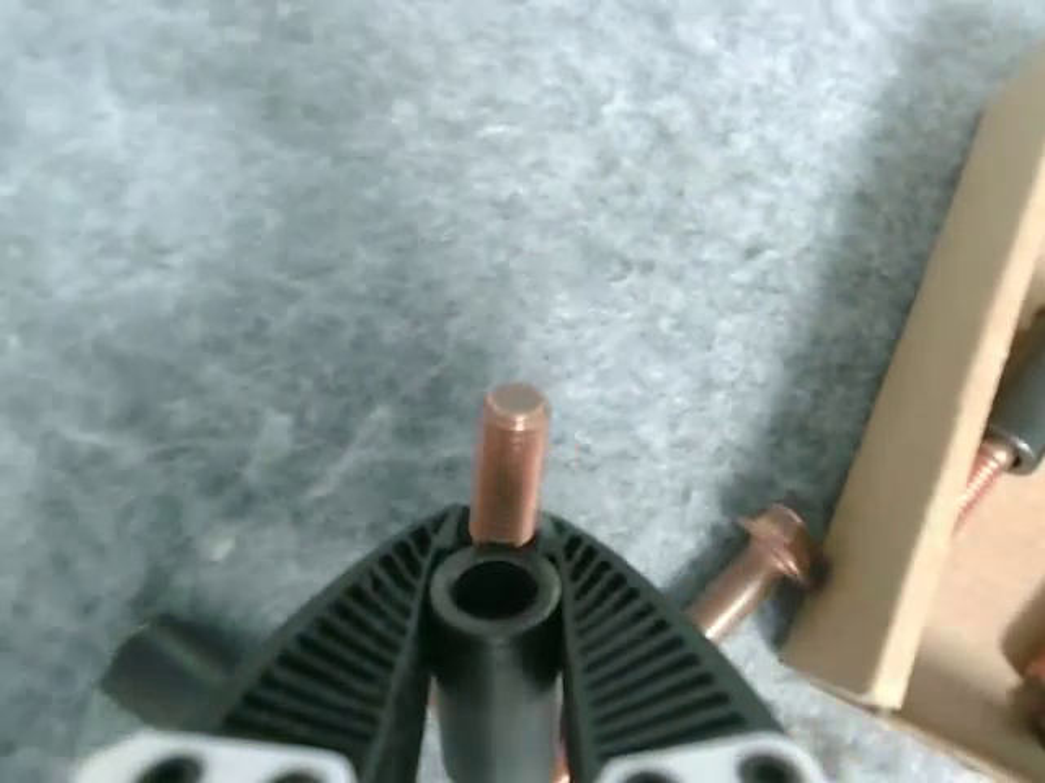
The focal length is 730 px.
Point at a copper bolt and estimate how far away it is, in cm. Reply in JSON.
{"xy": [510, 437], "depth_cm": 9.6}
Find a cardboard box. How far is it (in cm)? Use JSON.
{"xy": [915, 457], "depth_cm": 13.9}
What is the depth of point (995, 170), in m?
0.163
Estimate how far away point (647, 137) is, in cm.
18.3
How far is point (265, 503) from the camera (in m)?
0.159
